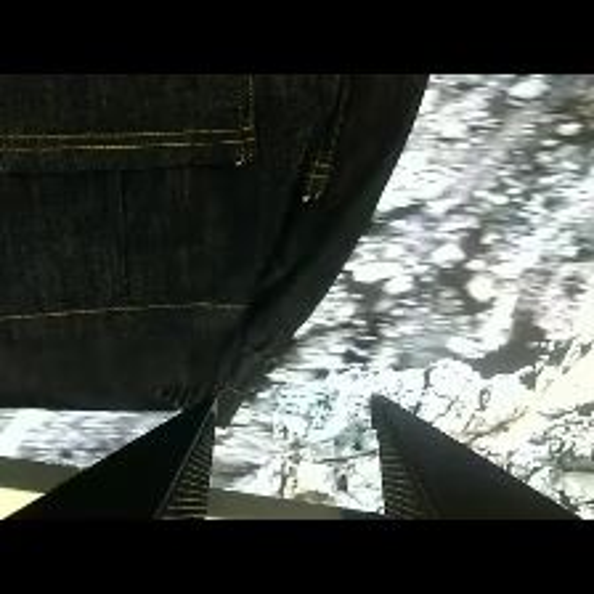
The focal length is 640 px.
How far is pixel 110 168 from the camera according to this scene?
1.024 feet

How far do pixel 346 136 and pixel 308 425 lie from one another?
14.6 centimetres

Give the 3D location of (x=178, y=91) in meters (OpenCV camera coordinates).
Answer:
(-0.047, -0.103, 0.303)

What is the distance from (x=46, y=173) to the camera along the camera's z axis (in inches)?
12.59

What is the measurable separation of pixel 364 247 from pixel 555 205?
0.094 meters

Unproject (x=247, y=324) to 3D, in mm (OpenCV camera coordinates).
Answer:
(-15, 9, 322)

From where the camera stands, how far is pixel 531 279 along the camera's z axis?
31.2cm

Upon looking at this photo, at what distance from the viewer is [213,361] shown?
33.2 centimetres

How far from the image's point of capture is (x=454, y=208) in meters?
0.313

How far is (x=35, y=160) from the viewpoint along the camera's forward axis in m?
0.319

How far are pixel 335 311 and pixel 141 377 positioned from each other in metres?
0.108

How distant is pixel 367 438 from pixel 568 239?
13.9 centimetres

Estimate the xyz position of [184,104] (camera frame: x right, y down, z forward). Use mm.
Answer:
(-45, -97, 303)

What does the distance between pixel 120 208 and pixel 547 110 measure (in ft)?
0.693

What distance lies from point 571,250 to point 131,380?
23.2 cm

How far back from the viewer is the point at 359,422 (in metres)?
0.326

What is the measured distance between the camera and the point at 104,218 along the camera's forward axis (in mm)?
318

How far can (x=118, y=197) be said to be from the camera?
314 millimetres
